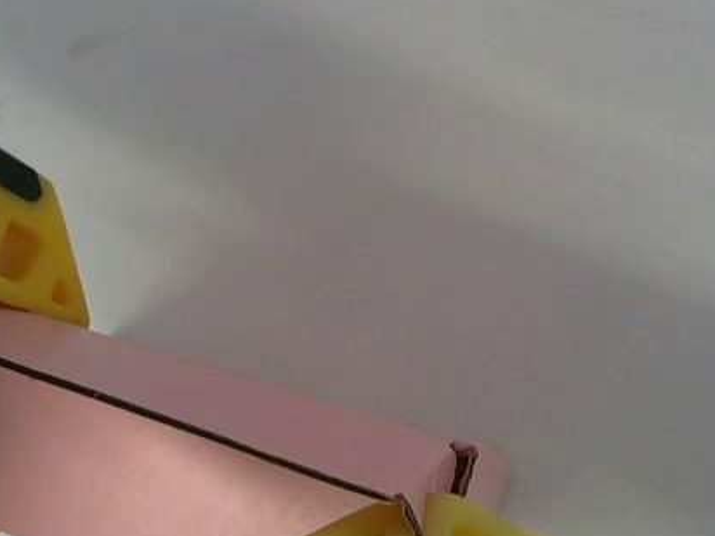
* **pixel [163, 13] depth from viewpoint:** 0.310 m
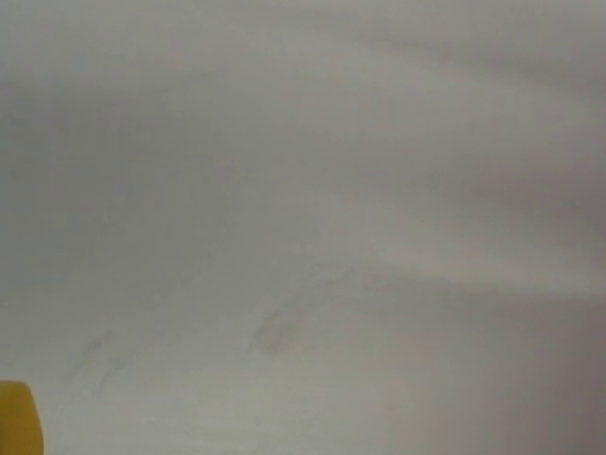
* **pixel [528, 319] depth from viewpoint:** 0.233 m
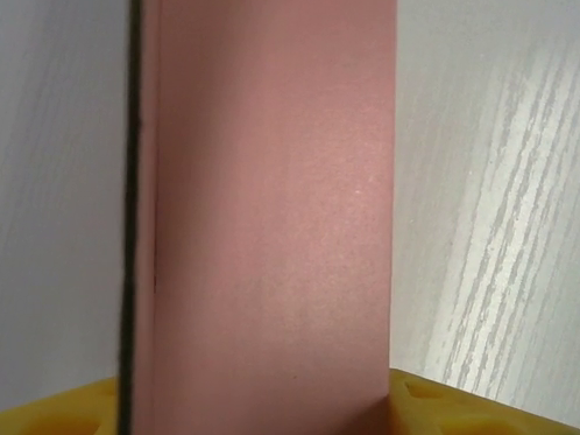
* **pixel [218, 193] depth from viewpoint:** 0.066 m
